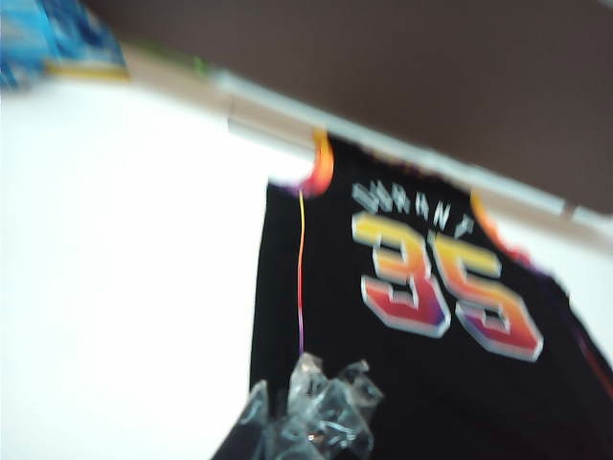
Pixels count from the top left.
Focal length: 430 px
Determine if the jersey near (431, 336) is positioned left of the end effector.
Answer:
No
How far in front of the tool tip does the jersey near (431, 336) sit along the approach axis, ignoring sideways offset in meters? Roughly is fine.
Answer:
0.25 m along the approach axis.
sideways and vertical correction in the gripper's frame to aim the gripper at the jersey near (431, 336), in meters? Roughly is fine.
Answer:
You'd move 0.12 m right and 0.21 m down.
